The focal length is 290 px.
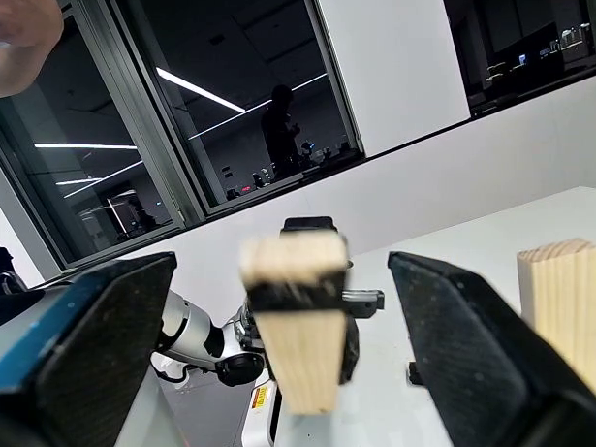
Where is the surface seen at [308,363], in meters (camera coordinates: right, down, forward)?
(0.005, 0.072, 0.147)

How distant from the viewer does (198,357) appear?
14.48 inches

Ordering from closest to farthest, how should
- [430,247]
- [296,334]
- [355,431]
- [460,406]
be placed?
1. [460,406]
2. [296,334]
3. [355,431]
4. [430,247]

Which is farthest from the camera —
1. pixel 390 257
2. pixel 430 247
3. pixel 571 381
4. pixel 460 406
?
pixel 430 247

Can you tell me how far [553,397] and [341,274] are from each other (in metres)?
0.083

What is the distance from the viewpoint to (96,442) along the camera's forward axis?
2.26 inches

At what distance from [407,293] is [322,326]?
0.188 feet

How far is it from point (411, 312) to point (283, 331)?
0.068m

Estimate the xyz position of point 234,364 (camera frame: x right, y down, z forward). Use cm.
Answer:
(-8.4, 18.5, 37.6)

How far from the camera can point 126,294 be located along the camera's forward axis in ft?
0.231

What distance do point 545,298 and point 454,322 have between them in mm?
172

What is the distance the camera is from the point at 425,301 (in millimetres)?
80

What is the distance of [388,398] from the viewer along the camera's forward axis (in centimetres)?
39.0

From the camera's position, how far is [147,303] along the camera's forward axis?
0.265 ft

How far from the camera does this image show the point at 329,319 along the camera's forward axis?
0.442 feet

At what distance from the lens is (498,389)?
0.055 meters

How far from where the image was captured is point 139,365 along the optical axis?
0.247ft

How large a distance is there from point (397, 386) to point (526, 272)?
0.937 feet

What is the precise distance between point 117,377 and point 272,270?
7.0cm

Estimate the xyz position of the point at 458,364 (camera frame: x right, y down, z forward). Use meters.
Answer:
(0.037, 0.032, 0.067)

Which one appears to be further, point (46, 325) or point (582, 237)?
point (582, 237)

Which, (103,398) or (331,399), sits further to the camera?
(331,399)

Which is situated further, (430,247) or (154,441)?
(430,247)
